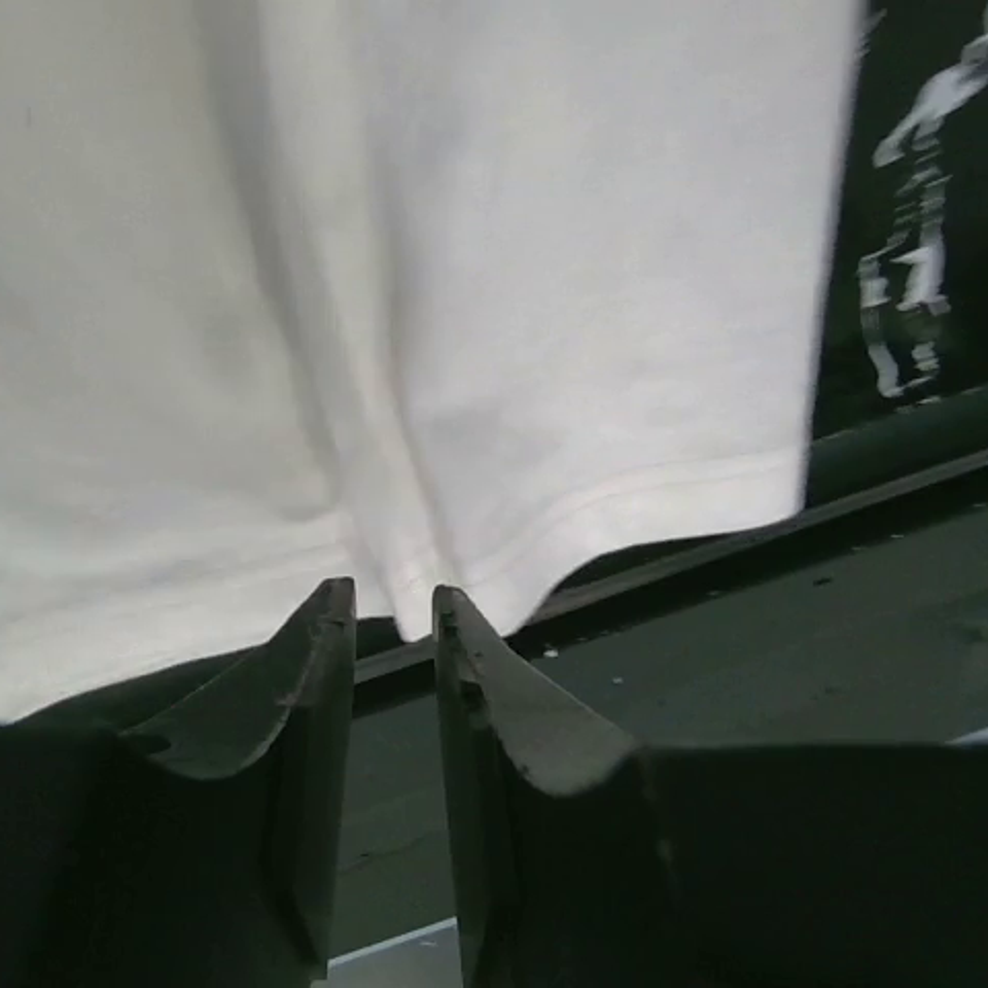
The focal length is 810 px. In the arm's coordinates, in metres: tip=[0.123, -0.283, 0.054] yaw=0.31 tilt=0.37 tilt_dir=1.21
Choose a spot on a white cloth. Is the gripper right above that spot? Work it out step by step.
White cloth: at (165, 313)
Going straight down, the gripper lands at: (351, 482)
Offset right in the image ≈ -0.036 m
Offset up in the image ≈ 0.042 m
Image right, in the arm's axes = (cos(yaw), sin(yaw)) = (cos(0.31), sin(0.31)) = (0.952, 0.305)
Image up, in the arm's axes = (-sin(yaw), cos(yaw)) = (-0.305, 0.952)
Move = offset right × image right + offset up × image up = -0.036 × (0.952, 0.305) + 0.042 × (-0.305, 0.952) = (-0.047, 0.029) m
New position = tip + move = (0.123, -0.283) + (-0.047, 0.029) = (0.076, -0.254) m
Distance to move = √((-0.047)² + 0.029²) = 0.055 m
Lined up (within 0.02 m)? 0.055 ≥ 0.02, so no
